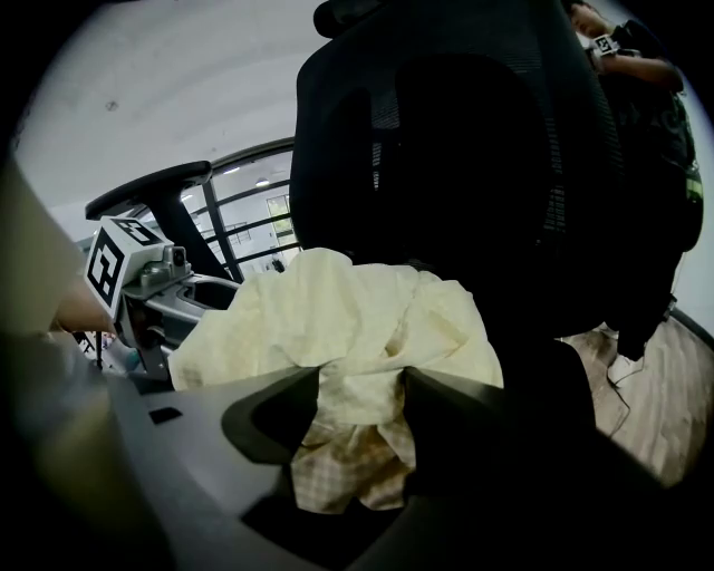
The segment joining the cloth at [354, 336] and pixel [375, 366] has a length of 0.02 meters.
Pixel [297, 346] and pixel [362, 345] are 0.04 meters apart.
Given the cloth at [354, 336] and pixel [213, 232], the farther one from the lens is pixel [213, 232].
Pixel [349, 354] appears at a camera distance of 0.09 meters.
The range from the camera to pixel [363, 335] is 0.10 meters.
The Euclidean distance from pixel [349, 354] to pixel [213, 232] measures 1.14 meters.
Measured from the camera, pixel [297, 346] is 0.09 meters away.
